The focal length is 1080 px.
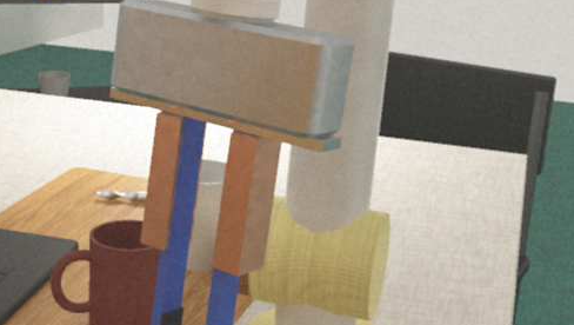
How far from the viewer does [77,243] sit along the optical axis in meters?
1.140

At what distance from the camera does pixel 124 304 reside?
955 millimetres

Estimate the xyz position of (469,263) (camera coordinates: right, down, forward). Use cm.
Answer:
(19.9, 11.0, 119.1)

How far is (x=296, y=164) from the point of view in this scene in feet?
2.877

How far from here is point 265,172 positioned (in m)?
0.529

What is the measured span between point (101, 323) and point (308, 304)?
0.671ft

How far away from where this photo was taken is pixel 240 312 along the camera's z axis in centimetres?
103.7

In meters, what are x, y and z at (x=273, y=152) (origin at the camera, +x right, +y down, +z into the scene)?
(-0.007, -0.005, 0.532)

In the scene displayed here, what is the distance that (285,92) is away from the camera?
498 millimetres

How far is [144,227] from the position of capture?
55.7 centimetres

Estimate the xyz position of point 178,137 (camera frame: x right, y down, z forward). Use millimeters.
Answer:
(-54, -13, 539)

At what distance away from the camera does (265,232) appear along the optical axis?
1.784 ft

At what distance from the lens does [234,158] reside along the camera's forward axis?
0.524m
